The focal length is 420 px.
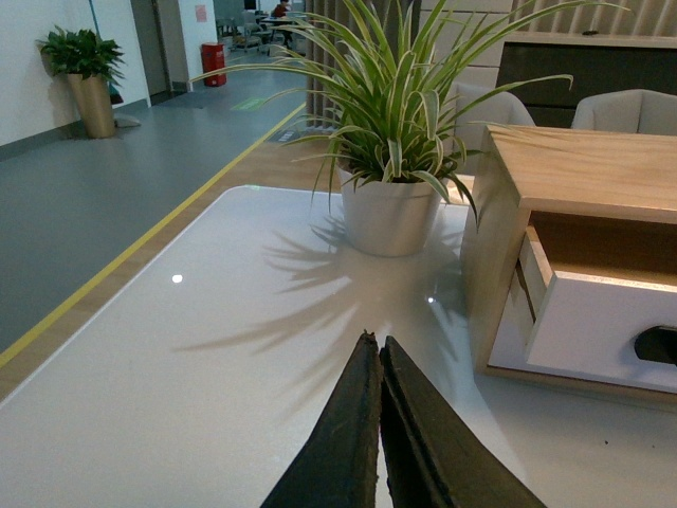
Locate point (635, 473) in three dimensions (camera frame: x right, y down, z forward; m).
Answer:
(0.260, 0.187, 0.366)

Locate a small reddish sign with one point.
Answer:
(201, 14)

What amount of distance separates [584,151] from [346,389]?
1.692ft

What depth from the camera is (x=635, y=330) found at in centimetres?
27.9

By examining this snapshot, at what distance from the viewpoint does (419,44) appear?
545 millimetres

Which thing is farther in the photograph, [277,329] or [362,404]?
[277,329]

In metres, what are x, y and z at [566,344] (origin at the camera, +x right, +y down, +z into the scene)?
(0.161, 0.059, 0.296)

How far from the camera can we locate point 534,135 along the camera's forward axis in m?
0.54

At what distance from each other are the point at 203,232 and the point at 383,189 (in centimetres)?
33.6

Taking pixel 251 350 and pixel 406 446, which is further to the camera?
pixel 251 350

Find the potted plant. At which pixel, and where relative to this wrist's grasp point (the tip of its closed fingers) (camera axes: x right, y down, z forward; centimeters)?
(395, 127), offset (6.7, -19.7, 45.8)

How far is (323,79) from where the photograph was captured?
0.57 m

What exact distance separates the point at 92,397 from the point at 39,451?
0.06m

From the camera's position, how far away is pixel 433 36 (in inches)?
21.44

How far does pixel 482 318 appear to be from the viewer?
1.464 ft

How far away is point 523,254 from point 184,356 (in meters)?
0.37

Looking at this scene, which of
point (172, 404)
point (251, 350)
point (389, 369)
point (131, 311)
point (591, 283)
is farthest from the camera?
point (131, 311)

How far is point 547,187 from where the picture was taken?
37.3 cm

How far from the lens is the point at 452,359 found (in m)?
0.48
